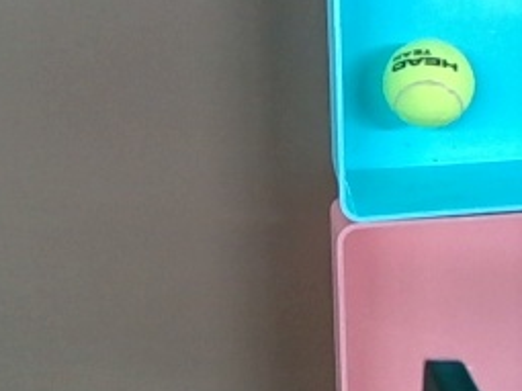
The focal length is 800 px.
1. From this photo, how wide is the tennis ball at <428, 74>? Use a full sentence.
The width of the tennis ball at <428, 74> is 65 millimetres.
